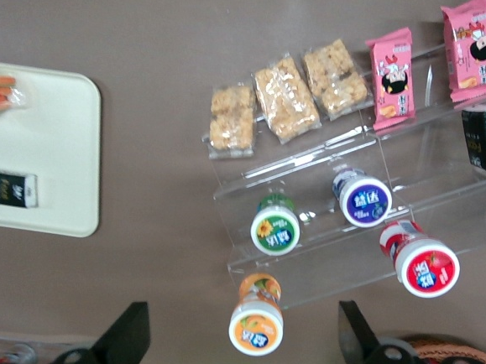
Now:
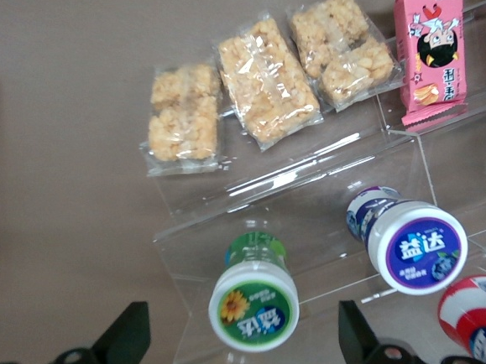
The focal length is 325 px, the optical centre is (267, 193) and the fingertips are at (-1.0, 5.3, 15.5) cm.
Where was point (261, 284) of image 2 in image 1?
[279, 217]
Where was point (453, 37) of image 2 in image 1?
[405, 76]
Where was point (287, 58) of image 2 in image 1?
[299, 84]
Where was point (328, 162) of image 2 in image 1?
[323, 153]
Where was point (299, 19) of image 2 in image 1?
[308, 58]
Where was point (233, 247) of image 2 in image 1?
[262, 202]
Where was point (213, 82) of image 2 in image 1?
[251, 98]
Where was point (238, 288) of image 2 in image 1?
[267, 219]
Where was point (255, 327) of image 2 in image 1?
[275, 241]
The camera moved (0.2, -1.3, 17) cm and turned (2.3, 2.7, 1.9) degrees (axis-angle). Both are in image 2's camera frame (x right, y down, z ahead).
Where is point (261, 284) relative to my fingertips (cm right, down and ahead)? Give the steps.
In image 1: (279, 217)
Lens distortion: small
Corrected for the turn = (279, 217) rotated by (-2.3, -2.7, -1.9) degrees = (265, 230)
Parallax in y = 230 - 284 = -54 px
Pixels from centre = 230 - 193 = 37 px
Depth = (focal length × move down - pixels from centre × move ahead) / parallax = (325 × (-1.3) - 37 × 17) / (-54) = (-422.5 - 629) / (-54) = -1051.5 / (-54) = 19.5 cm
Right of the camera = (x - centre x) × depth / focal length = (261 - 267) × 19.5 / 325 = -0.4 cm
Down from the camera = (y - centre y) × depth / focal length = (284 - 193) × 19.5 / 325 = 5.5 cm
From the fingertips = (right, down, depth) - fingertips = (-0.4, 5.5, 19.5) - (-1.0, 5.3, 15.5) = (0.6, 0.2, 4.0) cm
If I closed now, would that point be between the fingertips? no
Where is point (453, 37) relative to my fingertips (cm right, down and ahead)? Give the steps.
In image 1: (405, 76)
Lens distortion: small
Corrected for the turn = (405, 76) rotated by (-2.3, -2.7, -1.9) degrees = (382, 88)
Parallax in x = 382 - 453 = -71 px
Pixels from centre = 382 - 267 = 115 px
Depth = (focal length × move right - pixels from centre × move ahead) / parallax = (325 × 0.2 - 115 × 17) / (-71) = (65 - 1955) / (-71) = -1890 / (-71) = 26.6 cm
Right of the camera ≈ 15.5 cm
Down from the camera ≈ -13.0 cm
From the fingertips = (right, down, depth) - fingertips = (15.5, -13.0, 26.6) - (-1.0, 5.3, 15.5) = (16.5, -18.3, 11.1) cm
If I closed now, would that point be between the fingertips? no
